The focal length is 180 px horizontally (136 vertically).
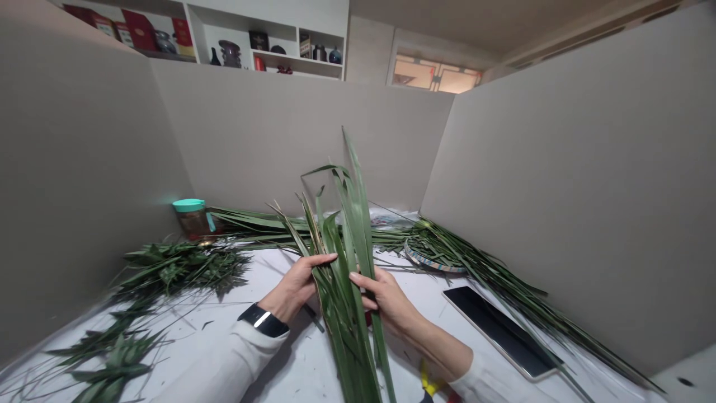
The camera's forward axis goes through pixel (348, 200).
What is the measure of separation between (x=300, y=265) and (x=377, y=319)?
15.5cm

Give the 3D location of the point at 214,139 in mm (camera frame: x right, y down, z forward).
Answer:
(-422, -256, 554)

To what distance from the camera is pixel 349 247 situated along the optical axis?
33.0cm

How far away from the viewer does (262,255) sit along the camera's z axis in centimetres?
50.1

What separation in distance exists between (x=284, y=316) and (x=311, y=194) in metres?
0.42

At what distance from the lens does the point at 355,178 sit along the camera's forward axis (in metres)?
0.42

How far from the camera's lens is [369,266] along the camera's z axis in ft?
0.99

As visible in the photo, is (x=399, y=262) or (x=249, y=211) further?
(x=249, y=211)

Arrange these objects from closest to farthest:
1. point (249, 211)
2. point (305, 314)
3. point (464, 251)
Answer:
1. point (305, 314)
2. point (464, 251)
3. point (249, 211)

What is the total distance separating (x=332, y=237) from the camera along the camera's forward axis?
35.7cm

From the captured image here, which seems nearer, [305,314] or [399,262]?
[305,314]

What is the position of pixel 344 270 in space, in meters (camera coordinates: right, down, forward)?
(-0.008, 0.157, 0.299)

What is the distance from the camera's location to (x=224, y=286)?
36.8 centimetres

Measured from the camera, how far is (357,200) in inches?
15.22

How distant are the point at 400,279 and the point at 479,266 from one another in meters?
0.19

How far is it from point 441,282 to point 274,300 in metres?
0.38

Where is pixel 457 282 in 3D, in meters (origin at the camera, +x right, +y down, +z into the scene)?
(0.263, 0.264, 0.430)

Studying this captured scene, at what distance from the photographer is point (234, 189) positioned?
1.983 ft

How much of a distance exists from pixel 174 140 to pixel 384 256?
733 mm

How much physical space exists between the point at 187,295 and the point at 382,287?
1.314ft

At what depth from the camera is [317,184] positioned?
1.893 ft

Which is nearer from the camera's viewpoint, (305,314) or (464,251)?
(305,314)

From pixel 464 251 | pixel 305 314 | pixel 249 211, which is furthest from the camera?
pixel 249 211
